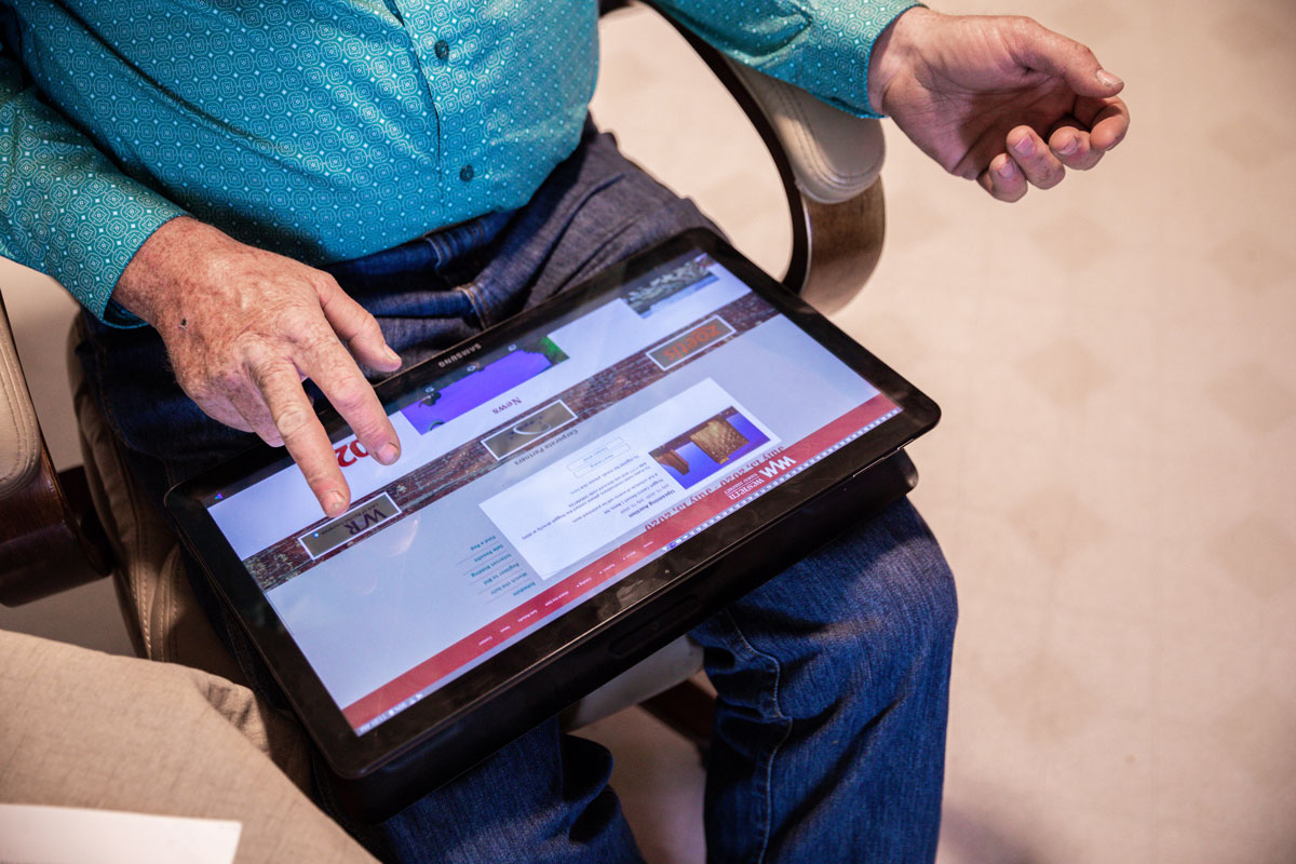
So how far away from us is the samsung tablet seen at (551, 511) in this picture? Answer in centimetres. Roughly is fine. 85
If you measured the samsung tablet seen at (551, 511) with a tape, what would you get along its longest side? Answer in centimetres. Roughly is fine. 42
